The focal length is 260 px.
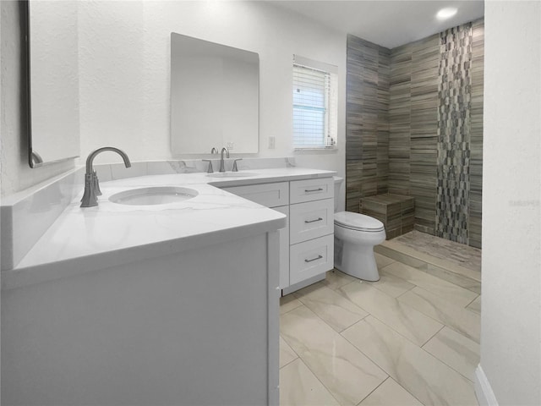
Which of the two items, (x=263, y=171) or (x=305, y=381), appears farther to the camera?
(x=263, y=171)

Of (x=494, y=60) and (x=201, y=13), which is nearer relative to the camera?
(x=494, y=60)

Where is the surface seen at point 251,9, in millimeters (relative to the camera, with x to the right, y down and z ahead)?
(-161, -1632, 2201)

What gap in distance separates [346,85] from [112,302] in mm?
3006

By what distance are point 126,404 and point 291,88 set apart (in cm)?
251

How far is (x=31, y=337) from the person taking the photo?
44 cm

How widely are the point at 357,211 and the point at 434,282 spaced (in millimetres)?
1152

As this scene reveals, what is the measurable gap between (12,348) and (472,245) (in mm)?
3479

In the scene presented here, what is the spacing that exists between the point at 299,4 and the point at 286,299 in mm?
2515

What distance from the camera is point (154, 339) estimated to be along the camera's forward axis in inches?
22.1

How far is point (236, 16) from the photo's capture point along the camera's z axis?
2131 mm

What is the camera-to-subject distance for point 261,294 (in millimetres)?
718

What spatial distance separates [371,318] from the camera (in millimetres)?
1701

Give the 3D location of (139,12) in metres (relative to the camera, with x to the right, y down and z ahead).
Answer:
(-0.87, -1.26, 1.73)

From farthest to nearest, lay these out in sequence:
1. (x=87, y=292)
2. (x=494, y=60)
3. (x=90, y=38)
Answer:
1. (x=90, y=38)
2. (x=494, y=60)
3. (x=87, y=292)

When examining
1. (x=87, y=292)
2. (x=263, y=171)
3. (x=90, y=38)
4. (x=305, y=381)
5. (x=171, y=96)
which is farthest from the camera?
(x=263, y=171)

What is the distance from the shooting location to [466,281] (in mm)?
2119

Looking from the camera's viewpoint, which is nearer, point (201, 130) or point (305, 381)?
point (305, 381)

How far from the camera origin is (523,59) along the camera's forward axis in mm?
831

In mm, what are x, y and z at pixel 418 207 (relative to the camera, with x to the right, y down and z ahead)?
(1822, 57, 3217)

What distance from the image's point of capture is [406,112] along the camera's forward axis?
3.21 meters

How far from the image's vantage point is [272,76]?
2.35m

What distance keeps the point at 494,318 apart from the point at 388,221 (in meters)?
1.98
